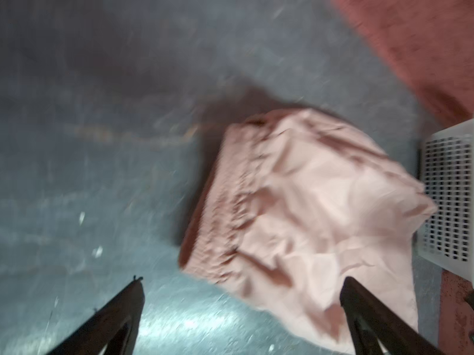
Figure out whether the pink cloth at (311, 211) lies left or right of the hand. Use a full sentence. In this image, the pink cloth at (311, 211) sits on the gripper's right.
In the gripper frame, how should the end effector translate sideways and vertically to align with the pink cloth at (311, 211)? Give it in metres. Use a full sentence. The alignment correction needed for the pink cloth at (311, 211) in gripper coordinates is 0.085 metres to the right and 0.056 metres down.
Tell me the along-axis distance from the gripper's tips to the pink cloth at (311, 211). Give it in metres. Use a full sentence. Counting only the direction the gripper points, the pink cloth at (311, 211) is ahead of the jaw tips by 0.135 metres.
